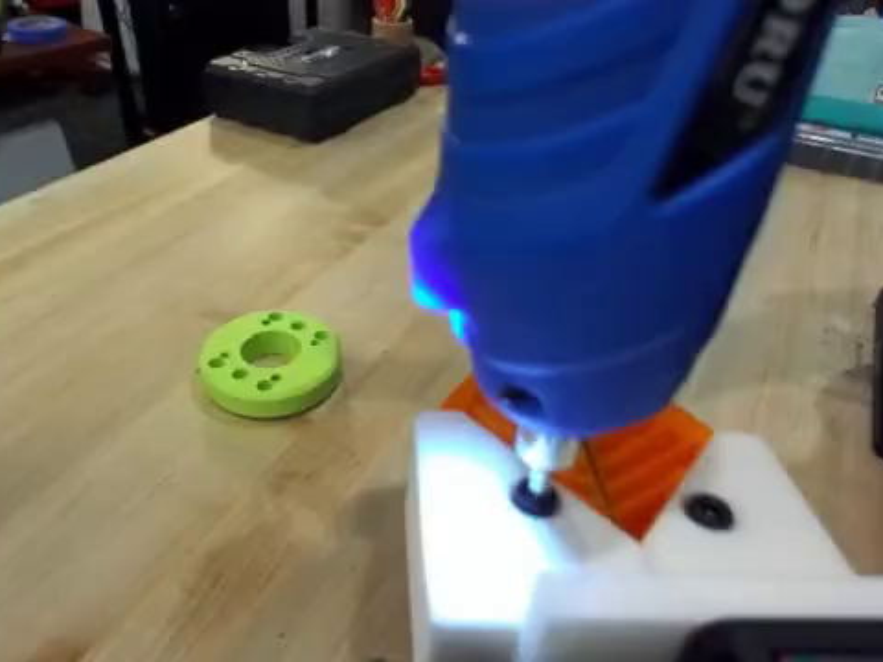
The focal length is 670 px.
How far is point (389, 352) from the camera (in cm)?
45.5
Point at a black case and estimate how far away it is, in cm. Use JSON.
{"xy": [302, 91], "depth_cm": 70.8}
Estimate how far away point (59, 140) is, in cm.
150.6
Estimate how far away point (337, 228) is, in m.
0.59
